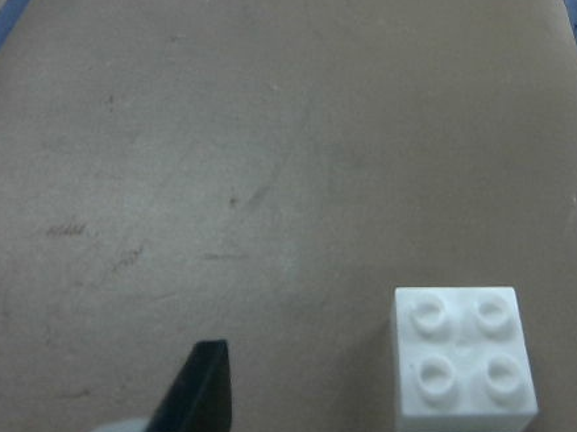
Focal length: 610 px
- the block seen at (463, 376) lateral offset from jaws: Right by 0.010 metres.
